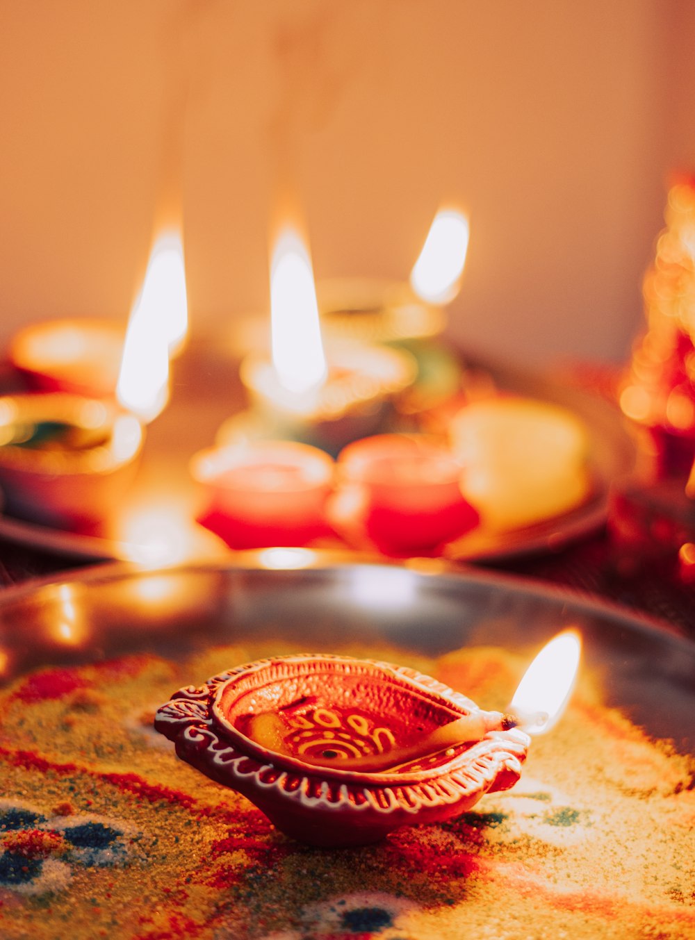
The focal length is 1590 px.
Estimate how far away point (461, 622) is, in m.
0.328
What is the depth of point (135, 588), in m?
0.329
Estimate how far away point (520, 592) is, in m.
0.329
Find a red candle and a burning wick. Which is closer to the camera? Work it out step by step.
Red candle: pixel (401, 495), depth ≈ 42.0 cm
Burning wick: pixel (466, 729), depth ≈ 26.9 cm
Compare the depths: 26.9 < 42.0
Answer: burning wick
